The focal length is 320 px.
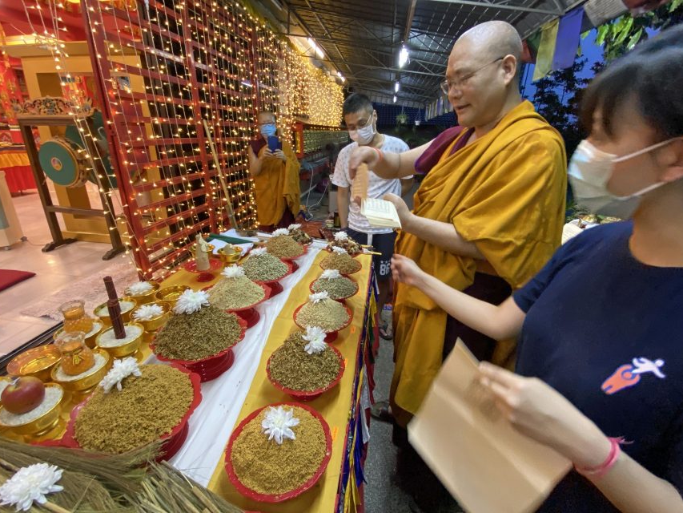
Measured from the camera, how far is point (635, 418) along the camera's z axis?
58 cm

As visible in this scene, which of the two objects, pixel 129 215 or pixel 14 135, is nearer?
pixel 129 215

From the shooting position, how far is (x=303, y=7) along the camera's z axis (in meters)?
6.10

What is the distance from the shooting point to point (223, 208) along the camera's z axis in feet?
14.4

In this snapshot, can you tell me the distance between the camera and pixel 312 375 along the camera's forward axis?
117 cm

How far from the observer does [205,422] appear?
1.07m

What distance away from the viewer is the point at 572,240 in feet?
2.96

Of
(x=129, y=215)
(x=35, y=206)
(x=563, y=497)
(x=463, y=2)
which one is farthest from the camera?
(x=35, y=206)

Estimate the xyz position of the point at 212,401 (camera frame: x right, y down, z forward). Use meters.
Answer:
(-0.46, 0.52, 1.15)

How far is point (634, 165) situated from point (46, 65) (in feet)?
22.2

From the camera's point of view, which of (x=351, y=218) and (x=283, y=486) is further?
(x=351, y=218)

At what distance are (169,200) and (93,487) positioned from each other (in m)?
3.16

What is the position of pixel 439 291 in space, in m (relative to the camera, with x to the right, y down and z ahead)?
(0.38, 0.13, 1.21)

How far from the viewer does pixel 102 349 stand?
4.20 feet

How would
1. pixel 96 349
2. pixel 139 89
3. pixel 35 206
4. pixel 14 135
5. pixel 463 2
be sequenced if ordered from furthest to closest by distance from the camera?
pixel 14 135, pixel 35 206, pixel 139 89, pixel 463 2, pixel 96 349

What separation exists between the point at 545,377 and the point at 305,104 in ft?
30.5

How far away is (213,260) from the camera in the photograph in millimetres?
2290

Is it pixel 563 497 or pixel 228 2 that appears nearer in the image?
pixel 563 497

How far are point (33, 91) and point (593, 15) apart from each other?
7.02 metres

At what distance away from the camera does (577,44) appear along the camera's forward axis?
10.0 ft

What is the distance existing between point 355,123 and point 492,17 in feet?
10.3

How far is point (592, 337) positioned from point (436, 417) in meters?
0.42

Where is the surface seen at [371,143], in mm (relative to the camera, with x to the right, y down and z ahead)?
(280, -1056, 2983)
